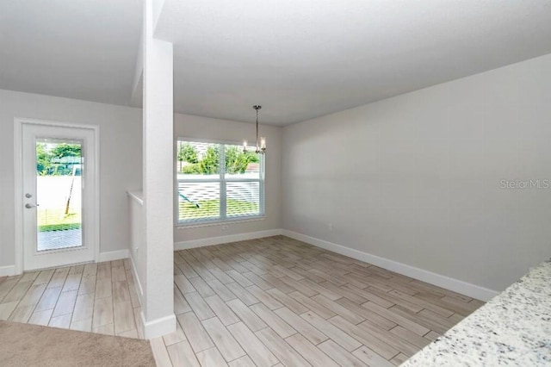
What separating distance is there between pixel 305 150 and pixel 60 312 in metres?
4.39

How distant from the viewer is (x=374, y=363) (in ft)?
6.18

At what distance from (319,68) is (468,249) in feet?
8.83

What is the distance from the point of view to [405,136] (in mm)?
3555

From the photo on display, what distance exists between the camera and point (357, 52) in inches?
93.8

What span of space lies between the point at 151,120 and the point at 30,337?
2.14 metres

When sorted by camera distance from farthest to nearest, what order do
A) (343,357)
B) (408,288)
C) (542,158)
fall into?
(408,288) > (542,158) > (343,357)

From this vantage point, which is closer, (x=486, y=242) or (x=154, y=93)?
(x=154, y=93)

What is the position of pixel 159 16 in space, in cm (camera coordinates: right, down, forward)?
(-83, -119, 181)

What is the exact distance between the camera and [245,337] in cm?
220

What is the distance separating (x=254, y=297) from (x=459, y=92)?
11.1 ft

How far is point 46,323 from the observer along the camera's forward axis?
7.86 ft

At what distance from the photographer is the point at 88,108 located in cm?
400

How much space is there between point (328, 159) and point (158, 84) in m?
3.33

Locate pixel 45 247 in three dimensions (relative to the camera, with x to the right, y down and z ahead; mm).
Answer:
(-3435, 957, 3783)

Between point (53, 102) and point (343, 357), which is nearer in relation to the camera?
point (343, 357)

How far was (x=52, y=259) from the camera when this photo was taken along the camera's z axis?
3830 millimetres

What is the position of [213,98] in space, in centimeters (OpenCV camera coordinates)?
(-94, -127, 380)

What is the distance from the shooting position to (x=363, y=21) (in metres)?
1.90

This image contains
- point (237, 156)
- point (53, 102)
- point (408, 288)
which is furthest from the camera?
point (237, 156)

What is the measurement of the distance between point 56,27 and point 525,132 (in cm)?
452

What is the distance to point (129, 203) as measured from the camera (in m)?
4.15
